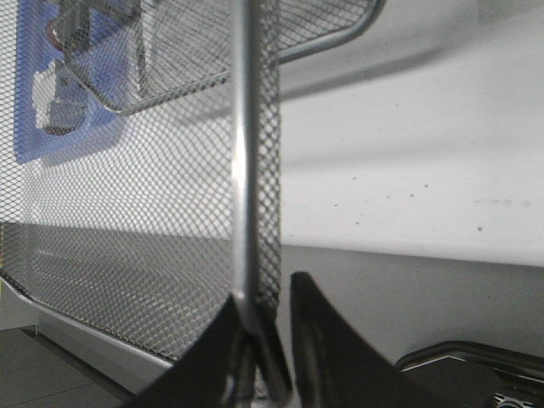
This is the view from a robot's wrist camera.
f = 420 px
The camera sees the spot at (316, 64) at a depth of 241 mm.
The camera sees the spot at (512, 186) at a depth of 169 mm.
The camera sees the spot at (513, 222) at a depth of 168 mm.
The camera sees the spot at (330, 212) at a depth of 232 mm.
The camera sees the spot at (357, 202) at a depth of 219 mm.
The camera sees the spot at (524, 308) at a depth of 802 mm.
